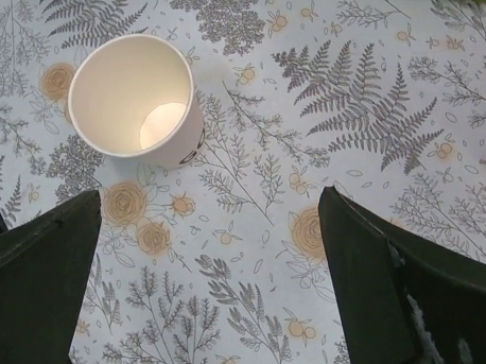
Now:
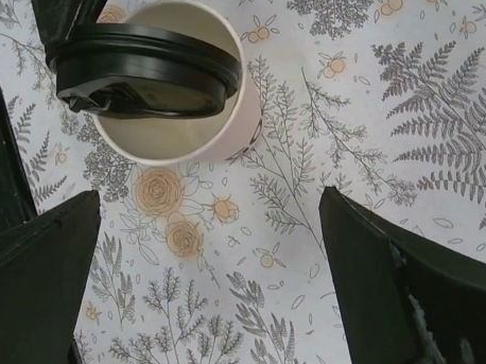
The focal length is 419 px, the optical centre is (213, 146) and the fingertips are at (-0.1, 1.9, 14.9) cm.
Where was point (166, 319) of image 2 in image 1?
[149, 313]
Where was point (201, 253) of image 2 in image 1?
[169, 246]
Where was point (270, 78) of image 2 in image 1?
[199, 93]
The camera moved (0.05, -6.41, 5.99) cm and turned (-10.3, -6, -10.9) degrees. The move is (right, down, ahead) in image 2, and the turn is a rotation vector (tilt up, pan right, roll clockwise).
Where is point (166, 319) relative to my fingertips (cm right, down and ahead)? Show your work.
In image 1: (149, 313)
Lens distortion: small
Corrected for the turn = (149, 313) rotated by (10.3, 6, 10.9) degrees = (174, 220)
Shift in y = 220 - 319 = -99 px
Pixels from centre = 220 - 146 = 74 px
Depth = (focal length * move down - pixels from centre * move ahead) / shift = (419 * (-6.41) - 74 * 5.99) / (-99) = (-2685.79 - 443.26) / (-99) = -3129.05 / (-99) = 31.6 cm
Right of the camera = (x - centre x) * depth / focal length = (166 - 213) * 31.6 / 419 = -3.5 cm
Down from the camera = (y - centre y) * depth / focal length = (319 - 146) * 31.6 / 419 = 13.0 cm
From the fingertips = (right, down, depth) - fingertips = (-3.5, 13.0, 31.6) - (-0.1, 1.9, 14.9) = (-3.4, 11.1, 16.7) cm
Between the fingers? no
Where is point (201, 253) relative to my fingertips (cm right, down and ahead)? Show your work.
In image 1: (169, 246)
Lens distortion: small
Corrected for the turn = (169, 246) rotated by (10.3, 6, 10.9) degrees = (203, 163)
Shift in y = 163 - 253 = -90 px
Pixels from centre = 163 - 146 = 17 px
Depth = (focal length * move down - pixels from centre * move ahead) / shift = (419 * (-6.41) - 17 * 5.99) / (-90) = (-2685.79 - 101.83) / (-90) = -2787.62 / (-90) = 31.0 cm
Right of the camera = (x - centre x) * depth / focal length = (201 - 213) * 31.0 / 419 = -0.9 cm
Down from the camera = (y - centre y) * depth / focal length = (253 - 146) * 31.0 / 419 = 7.9 cm
From the fingertips = (right, down, depth) - fingertips = (-0.9, 7.9, 31.0) - (-0.1, 1.9, 14.9) = (-0.8, 6.0, 16.1) cm
Between the fingers? no
